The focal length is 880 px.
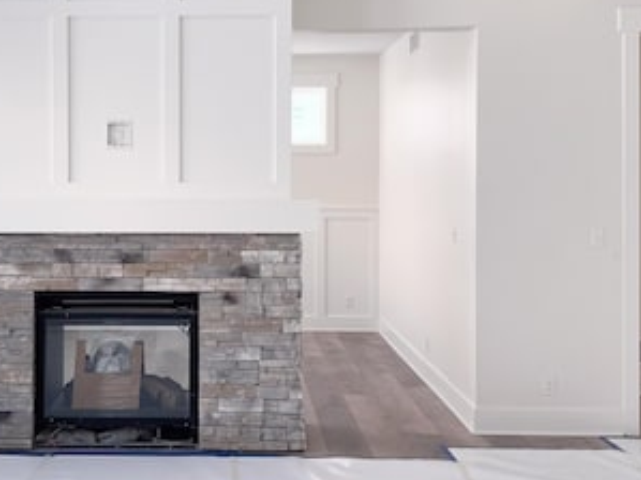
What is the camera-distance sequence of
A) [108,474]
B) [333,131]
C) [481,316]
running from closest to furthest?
[108,474]
[481,316]
[333,131]

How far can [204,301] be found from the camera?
181 inches

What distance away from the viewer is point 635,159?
524 cm

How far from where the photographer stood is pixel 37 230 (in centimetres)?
435

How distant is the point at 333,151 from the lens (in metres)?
8.66

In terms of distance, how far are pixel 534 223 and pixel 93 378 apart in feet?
8.57

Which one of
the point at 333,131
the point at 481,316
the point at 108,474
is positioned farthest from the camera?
the point at 333,131

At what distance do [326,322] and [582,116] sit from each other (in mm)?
3966

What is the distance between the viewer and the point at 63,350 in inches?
182

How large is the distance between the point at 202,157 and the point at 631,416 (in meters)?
2.81

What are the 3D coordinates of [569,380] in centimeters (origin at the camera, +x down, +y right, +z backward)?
(79, 138, -524)

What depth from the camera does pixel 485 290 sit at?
17.0 ft

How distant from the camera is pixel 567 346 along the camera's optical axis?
5.23m

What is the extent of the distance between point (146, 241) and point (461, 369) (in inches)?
83.7

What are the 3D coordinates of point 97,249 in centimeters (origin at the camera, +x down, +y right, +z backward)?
(5, -116, -448)

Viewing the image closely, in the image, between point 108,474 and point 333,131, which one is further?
point 333,131

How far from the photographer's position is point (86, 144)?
4.43 m

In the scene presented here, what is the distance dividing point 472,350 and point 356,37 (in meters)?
3.19

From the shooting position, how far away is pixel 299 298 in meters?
4.68

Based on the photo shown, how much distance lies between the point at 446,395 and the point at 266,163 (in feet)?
7.10

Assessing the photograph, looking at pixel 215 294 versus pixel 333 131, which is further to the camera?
pixel 333 131

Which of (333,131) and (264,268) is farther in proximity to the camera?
(333,131)

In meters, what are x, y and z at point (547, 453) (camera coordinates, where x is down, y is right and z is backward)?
(1.10, 1.15, -4.80)
